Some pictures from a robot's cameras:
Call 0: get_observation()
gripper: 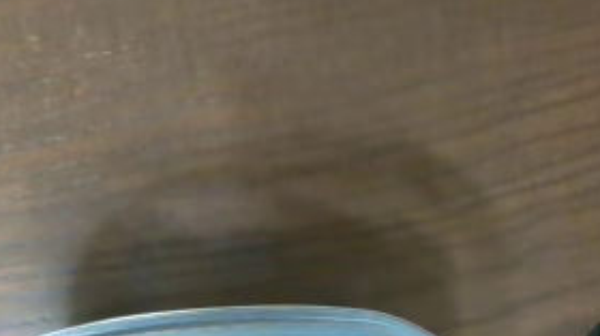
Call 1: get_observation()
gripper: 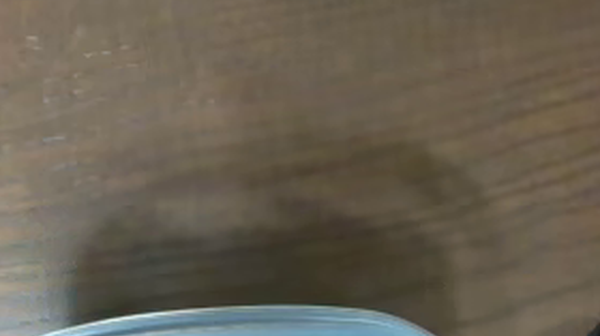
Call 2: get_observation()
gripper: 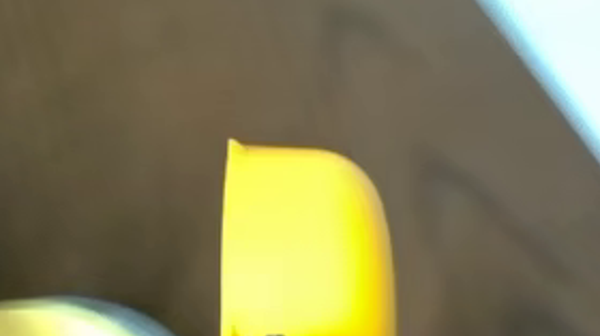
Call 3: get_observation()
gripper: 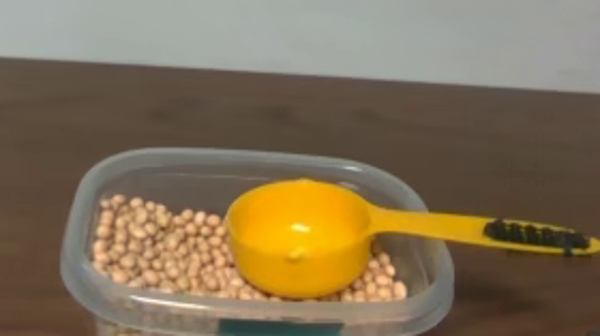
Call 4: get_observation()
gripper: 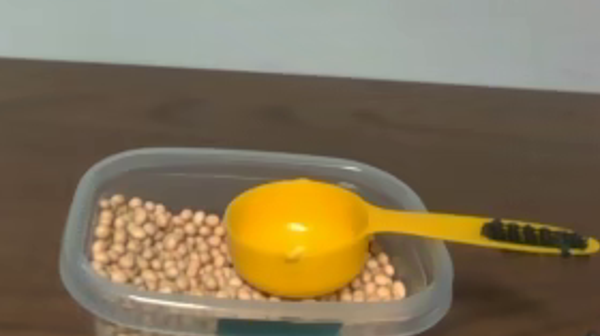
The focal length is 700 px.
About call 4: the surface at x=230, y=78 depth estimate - 60.9 centimetres
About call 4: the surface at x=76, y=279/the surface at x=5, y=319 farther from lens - The surface at x=5, y=319
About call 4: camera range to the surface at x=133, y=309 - 24.9 centimetres
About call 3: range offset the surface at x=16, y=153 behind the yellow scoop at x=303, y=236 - 15.4 centimetres
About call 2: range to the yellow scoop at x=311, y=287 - 11.2 centimetres
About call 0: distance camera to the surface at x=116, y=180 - 26.2 centimetres
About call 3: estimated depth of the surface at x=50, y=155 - 45.6 centimetres
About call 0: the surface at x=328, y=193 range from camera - 26.9 centimetres
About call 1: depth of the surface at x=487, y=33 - 27.1 centimetres
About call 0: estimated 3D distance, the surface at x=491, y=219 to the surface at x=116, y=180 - 14.3 centimetres
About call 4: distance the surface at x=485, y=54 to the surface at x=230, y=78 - 23.8 centimetres
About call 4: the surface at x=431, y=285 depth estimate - 28.0 centimetres
